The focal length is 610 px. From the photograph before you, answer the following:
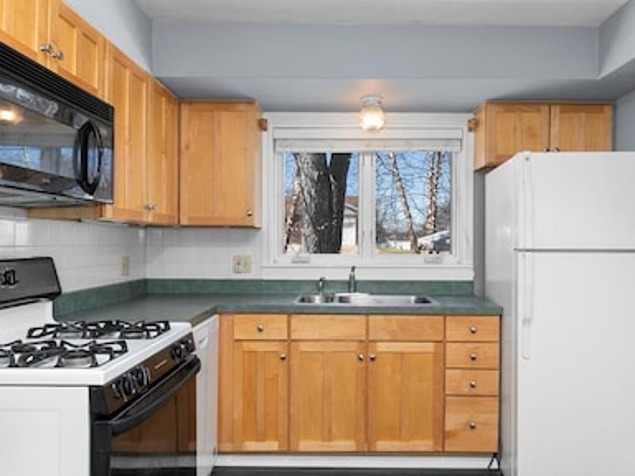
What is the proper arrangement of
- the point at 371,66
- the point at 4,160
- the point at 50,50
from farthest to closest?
the point at 371,66, the point at 50,50, the point at 4,160

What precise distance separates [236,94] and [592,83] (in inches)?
75.0

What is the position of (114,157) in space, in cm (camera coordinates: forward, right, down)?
(258, -84, -33)

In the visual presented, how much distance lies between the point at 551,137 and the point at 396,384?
5.42ft

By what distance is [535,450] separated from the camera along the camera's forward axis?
2806 millimetres

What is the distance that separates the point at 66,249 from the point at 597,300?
245 cm

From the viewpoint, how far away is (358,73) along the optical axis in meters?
3.09

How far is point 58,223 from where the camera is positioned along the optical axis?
9.16 feet

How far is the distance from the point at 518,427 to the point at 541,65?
1.79m

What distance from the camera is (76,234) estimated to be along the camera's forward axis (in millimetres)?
2951

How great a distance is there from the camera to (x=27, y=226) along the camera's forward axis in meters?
2.52

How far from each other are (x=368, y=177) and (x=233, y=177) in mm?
905

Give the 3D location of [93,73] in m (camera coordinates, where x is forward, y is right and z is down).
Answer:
(2.43, -0.87, -0.64)

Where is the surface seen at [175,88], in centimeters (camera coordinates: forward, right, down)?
(336, -76, -81)

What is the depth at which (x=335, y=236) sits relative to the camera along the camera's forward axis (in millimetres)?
3952

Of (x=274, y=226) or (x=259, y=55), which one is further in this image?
(x=274, y=226)

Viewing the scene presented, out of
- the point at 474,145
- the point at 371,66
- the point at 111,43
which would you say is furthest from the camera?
the point at 474,145

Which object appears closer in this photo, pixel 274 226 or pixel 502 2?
pixel 502 2

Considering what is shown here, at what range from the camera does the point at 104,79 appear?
2.51 m

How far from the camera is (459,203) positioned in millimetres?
3853

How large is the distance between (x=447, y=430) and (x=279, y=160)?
1.92m

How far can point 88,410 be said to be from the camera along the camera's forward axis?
155 cm

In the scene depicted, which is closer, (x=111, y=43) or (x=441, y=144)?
(x=111, y=43)
